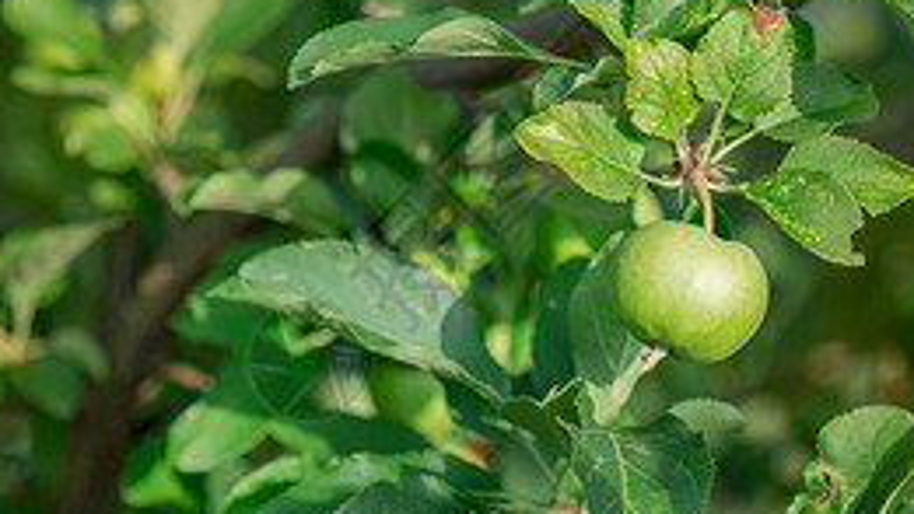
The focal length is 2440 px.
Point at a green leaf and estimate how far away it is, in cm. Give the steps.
Pixel: (372, 305)
Edges: (250, 260), (506, 379)
Size in pixels = √((506 − 250)² + (379 − 260)²) = 282 px
Real size ≈ 7.4 cm
Distance from the camera = focal length × real size ÷ size in pixels = 2440 × 7.4 ÷ 282 = 64.0 cm
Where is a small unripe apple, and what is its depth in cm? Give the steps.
Pixel: (688, 291)
Edges: (614, 260), (761, 319)
Size in pixels = √((761 − 614)² + (319 − 260)²) = 158 px
Real size ≈ 3.8 cm
Distance from the camera = focal length × real size ÷ size in pixels = 2440 × 3.8 ÷ 158 = 58.7 cm
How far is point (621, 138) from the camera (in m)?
0.60
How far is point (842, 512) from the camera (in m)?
0.61
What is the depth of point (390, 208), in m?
0.73
